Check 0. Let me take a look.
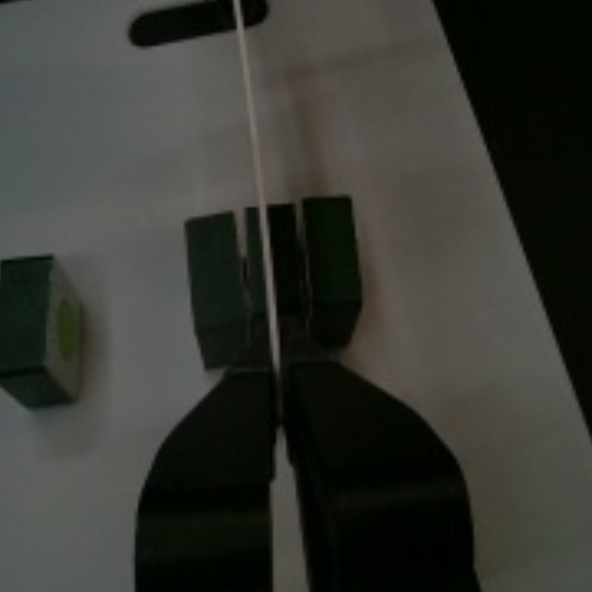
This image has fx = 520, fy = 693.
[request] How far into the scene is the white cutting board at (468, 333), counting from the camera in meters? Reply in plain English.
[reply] 0.207 m or so.
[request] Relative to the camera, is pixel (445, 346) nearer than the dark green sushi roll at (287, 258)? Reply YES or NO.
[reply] NO
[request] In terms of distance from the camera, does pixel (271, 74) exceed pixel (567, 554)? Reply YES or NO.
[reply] YES
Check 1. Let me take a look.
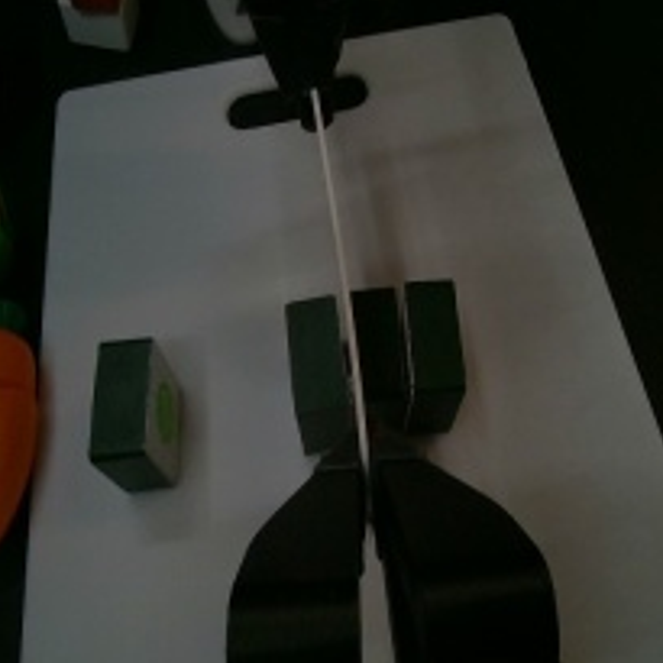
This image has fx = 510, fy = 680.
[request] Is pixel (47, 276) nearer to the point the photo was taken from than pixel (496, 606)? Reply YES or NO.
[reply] NO
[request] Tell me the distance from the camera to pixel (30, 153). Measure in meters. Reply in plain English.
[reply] Depth: 0.251 m.
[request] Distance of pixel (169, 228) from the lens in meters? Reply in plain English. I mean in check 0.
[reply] It's about 0.213 m away.
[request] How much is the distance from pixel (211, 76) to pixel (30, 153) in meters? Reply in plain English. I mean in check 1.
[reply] That's roughly 0.091 m.
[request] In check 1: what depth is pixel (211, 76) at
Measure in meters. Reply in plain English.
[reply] I'd estimate 0.262 m.
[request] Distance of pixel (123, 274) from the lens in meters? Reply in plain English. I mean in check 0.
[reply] Roughly 0.207 m from the viewpoint.
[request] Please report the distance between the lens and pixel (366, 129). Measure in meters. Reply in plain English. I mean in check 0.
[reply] About 0.232 m.
